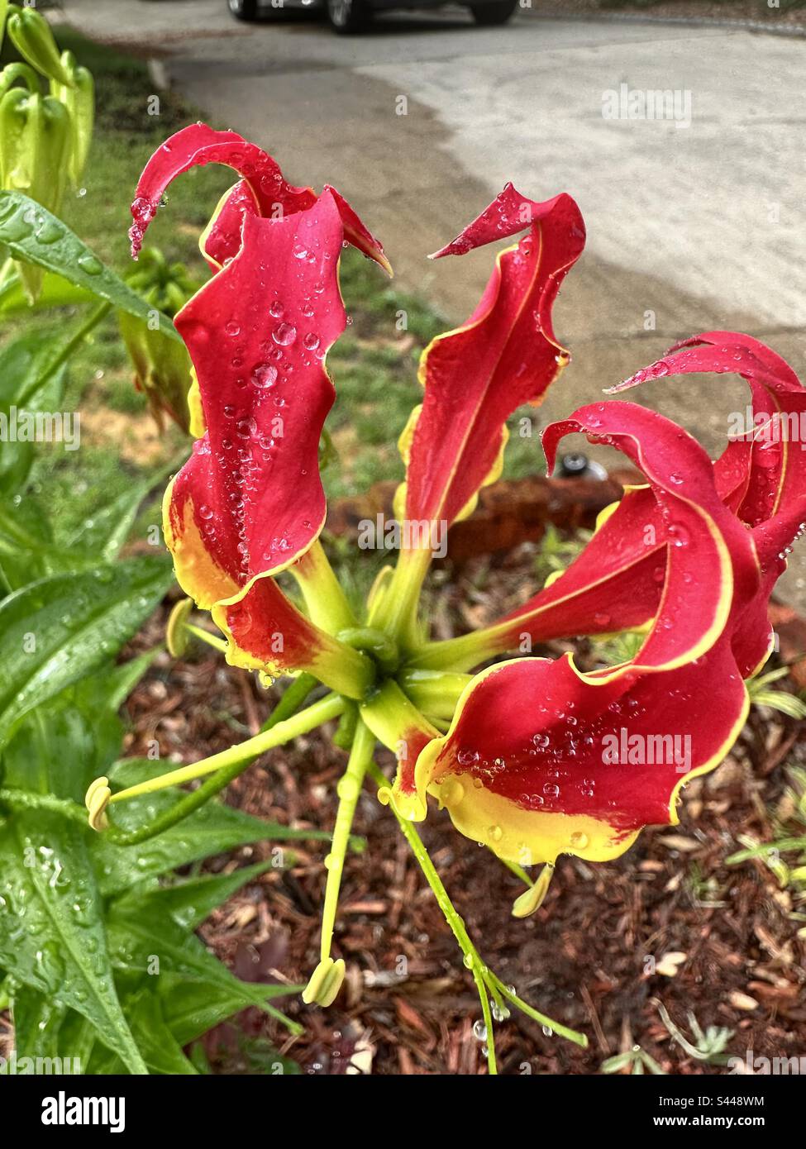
Order the green bud at (77,112) and the red petal at (264,394) by distance to the camera: which is closest? Use a full sentence.
Answer:
Between the green bud at (77,112) and the red petal at (264,394), the lens is nearest to the red petal.
Please report the distance between the lens and the spot at (364,683). Use a full sentence.
Answer:
The camera is separated from the spot at (364,683) by 27.6 centimeters.
How far off is the spot at (766,474) from whoever took this picture? Use a full sentence.
Answer:
Relative to the camera, the spot at (766,474) sits at a depth of 24.6 centimeters.
what is distance of the spot at (217,582) to the camera
Use a full sentence.
Answer:
The picture puts the spot at (217,582) at a depth of 24.6 centimeters.
Give an estimate of the distance between the red petal at (264,394) and the green bud at (77,112). Use a full sentence.
Answer:
The red petal at (264,394) and the green bud at (77,112) sit about 13.4 centimeters from each other.
Depth of the spot at (219,472) from the viewer? Use a full sentence.
Answer:
The camera sees the spot at (219,472) at a depth of 23.1 centimeters.
Please estimate how far the spot at (364,683) lies from the spot at (217,582). Use a full sentence.
Answer:
Going straight from the spot at (364,683) to the spot at (217,582) covers 4.2 centimeters.
